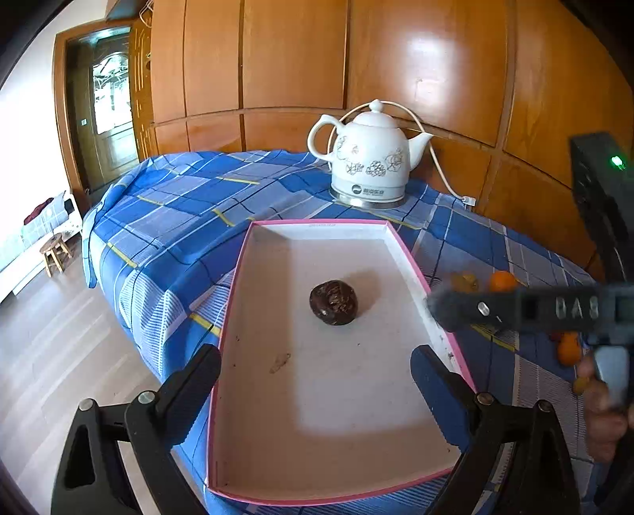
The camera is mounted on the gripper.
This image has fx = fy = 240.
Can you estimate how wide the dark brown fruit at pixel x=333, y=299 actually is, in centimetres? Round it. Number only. 4
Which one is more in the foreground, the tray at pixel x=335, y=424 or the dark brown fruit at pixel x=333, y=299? tray
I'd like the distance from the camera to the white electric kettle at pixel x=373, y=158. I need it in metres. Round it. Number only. 0.36
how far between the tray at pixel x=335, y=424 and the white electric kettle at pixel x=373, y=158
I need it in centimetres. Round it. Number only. 38
